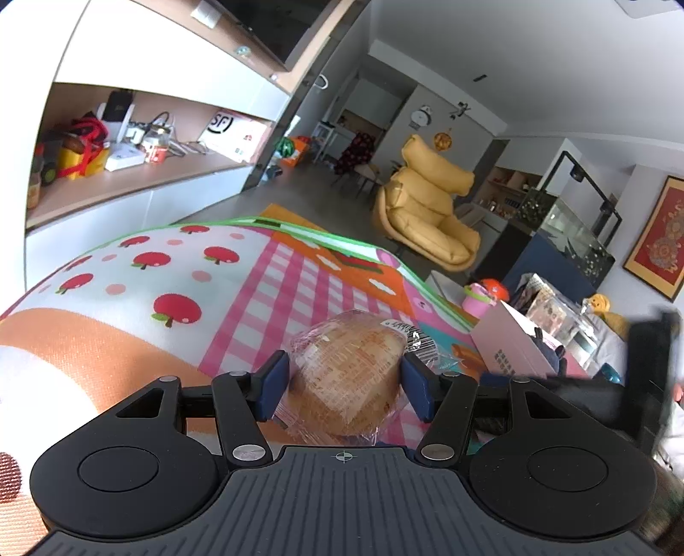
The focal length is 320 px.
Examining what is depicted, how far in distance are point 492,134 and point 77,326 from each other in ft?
19.870

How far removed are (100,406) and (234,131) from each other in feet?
6.187

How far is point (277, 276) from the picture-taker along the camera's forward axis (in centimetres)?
26.4

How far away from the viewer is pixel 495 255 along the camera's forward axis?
2.410 m

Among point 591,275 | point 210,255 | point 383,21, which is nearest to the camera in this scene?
point 210,255

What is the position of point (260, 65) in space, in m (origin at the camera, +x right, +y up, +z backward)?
(-0.459, 1.188, -1.423)

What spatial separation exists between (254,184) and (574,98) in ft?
11.375

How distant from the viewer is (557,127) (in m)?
3.185

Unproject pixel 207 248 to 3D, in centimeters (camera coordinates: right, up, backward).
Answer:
(-11.5, 2.9, -25.3)

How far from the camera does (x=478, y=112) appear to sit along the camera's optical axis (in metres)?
4.645

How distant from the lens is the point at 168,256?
0.726 feet

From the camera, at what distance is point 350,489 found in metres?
0.050

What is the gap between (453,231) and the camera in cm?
211.7

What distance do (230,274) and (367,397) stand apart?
0.155 meters

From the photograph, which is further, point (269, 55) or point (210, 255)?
point (269, 55)

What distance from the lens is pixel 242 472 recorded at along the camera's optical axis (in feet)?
0.173

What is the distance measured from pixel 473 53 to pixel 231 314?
14.725 feet

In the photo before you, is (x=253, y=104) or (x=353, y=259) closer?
(x=353, y=259)

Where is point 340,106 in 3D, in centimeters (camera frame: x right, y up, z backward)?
(-6.7, 322.7, -527.7)

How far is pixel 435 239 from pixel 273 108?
1.252 meters

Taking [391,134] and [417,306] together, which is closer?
[417,306]

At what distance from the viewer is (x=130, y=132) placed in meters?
0.959

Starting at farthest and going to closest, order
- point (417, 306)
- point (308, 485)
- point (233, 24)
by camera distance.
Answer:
point (233, 24) > point (417, 306) > point (308, 485)
